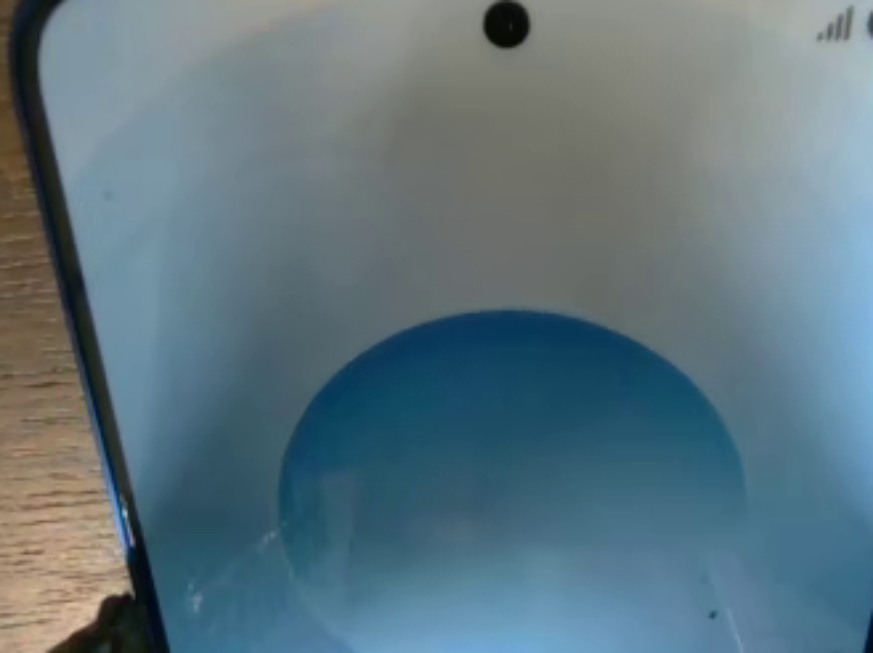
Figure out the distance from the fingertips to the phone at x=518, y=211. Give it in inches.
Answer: 2.0 in from the fingertips.
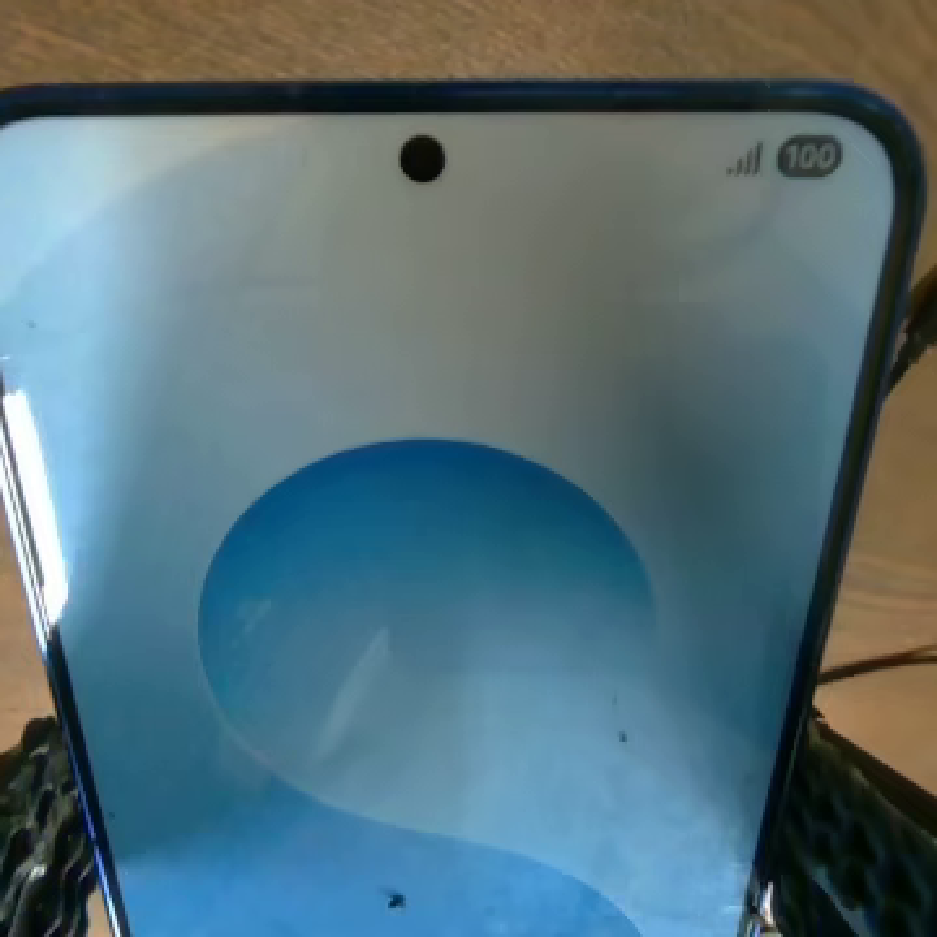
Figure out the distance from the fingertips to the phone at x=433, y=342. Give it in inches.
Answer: 2.0 in from the fingertips.
